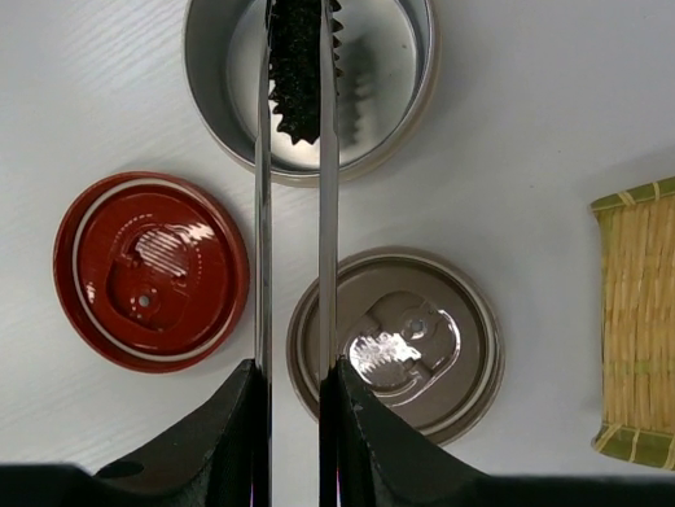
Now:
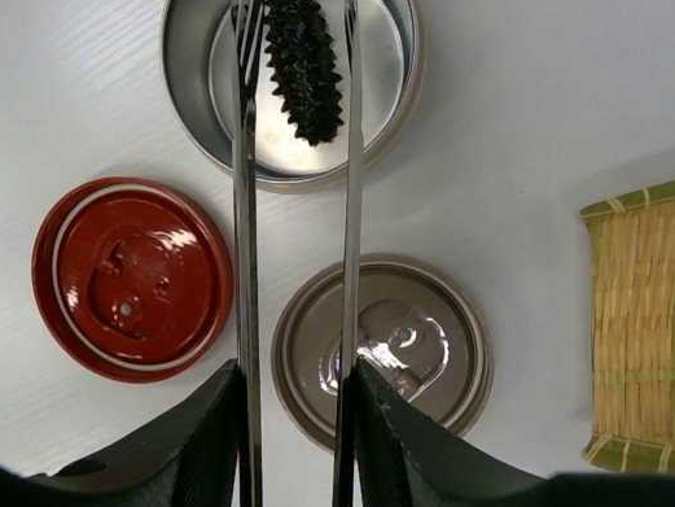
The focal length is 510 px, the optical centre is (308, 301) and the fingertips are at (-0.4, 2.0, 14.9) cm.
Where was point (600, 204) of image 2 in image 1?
[610, 197]
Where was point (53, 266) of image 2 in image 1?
[73, 259]
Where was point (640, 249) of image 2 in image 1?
[650, 241]
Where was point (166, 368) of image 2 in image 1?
[183, 359]
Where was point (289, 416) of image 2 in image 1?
[306, 409]
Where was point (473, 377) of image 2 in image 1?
[484, 368]
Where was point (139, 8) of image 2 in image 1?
[159, 7]
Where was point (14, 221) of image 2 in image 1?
[35, 215]
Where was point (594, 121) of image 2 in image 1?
[604, 116]
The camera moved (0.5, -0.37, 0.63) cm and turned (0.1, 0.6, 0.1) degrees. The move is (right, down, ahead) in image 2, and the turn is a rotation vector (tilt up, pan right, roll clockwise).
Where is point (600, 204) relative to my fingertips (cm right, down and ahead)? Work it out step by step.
Same point in image 1: (610, 197)
Lens distortion: small
Without the rotation = (610, 197) rotated by (-0.1, -0.6, -0.1) degrees = (603, 198)
Disparity in y = 198 - 204 = -6 px, too small to triangulate
Depth ≈ 22.3 cm
Right of the camera ≈ 13.0 cm
Down from the camera ≈ -4.3 cm
Offset = (right, down, depth) - fingertips = (13.0, -4.3, 22.3) - (-0.4, 2.0, 14.9) = (13.4, -6.3, 7.4) cm
Between the fingers? no
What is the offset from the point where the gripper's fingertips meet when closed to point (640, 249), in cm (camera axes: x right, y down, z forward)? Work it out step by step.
Same point in image 1: (650, 241)
Lens distortion: small
Without the rotation = (650, 241) rotated by (-0.1, -0.6, -0.1) degrees = (642, 242)
Disparity in y = 242 - 249 = -7 px, too small to triangulate
Depth ≈ 22.8 cm
Right of the camera ≈ 15.1 cm
Down from the camera ≈ -2.3 cm
Offset = (right, down, depth) - fingertips = (15.1, -2.3, 22.8) - (-0.4, 2.0, 14.9) = (15.5, -4.3, 7.9) cm
Between the fingers? no
